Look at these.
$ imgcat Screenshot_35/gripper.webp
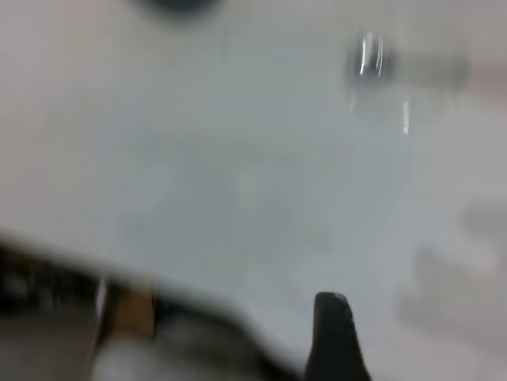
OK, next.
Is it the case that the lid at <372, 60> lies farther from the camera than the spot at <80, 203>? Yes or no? No
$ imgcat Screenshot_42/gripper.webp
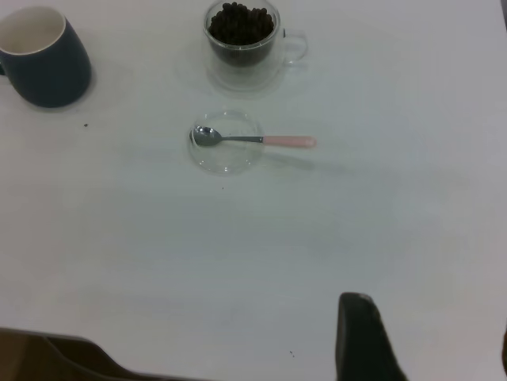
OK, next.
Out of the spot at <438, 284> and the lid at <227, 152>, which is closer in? The spot at <438, 284>
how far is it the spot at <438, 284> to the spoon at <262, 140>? About 24.1 centimeters
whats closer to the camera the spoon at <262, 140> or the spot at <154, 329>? The spot at <154, 329>
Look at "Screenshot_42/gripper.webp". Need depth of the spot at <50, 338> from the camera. About 45.3 centimeters
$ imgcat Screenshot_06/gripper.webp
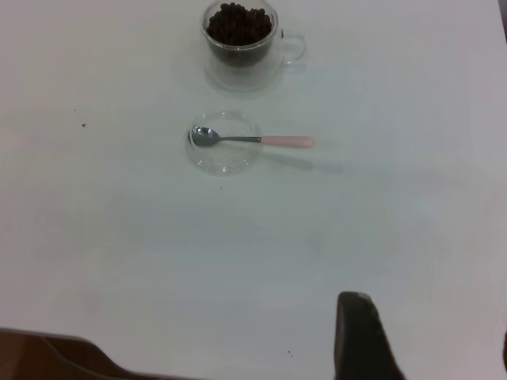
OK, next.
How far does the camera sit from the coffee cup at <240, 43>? About 55.2 centimeters
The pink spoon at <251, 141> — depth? About 55.5 centimeters
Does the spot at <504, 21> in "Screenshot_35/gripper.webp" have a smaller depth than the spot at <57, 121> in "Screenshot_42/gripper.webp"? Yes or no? Yes
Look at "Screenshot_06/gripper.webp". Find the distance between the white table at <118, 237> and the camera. About 50.2 centimeters
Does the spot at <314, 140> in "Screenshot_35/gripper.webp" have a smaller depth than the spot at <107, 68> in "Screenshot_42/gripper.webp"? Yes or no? Yes
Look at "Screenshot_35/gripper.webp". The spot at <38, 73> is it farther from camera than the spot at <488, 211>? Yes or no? Yes
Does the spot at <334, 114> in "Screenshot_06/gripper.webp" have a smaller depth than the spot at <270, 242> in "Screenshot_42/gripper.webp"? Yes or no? No
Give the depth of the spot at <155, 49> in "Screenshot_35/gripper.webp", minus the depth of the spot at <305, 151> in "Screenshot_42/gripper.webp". -11.0 centimeters
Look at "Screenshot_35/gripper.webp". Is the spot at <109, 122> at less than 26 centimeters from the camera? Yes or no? No
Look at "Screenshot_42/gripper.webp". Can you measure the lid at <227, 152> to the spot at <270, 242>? About 12.1 centimeters
